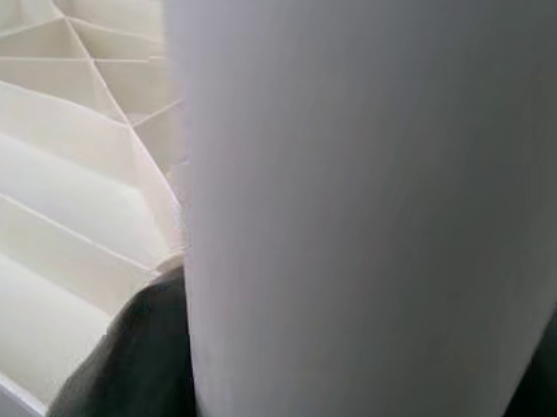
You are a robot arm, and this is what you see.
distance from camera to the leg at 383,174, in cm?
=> It's about 5.0 cm away.
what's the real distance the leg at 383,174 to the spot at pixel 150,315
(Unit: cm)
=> That's roughly 3.4 cm.
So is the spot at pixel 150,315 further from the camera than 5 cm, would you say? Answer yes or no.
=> yes
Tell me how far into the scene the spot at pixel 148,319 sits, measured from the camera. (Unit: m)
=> It's about 0.065 m away.
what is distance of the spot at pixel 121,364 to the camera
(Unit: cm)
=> Its depth is about 5.9 cm.
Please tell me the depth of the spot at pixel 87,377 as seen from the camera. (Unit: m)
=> I'd estimate 0.058 m.
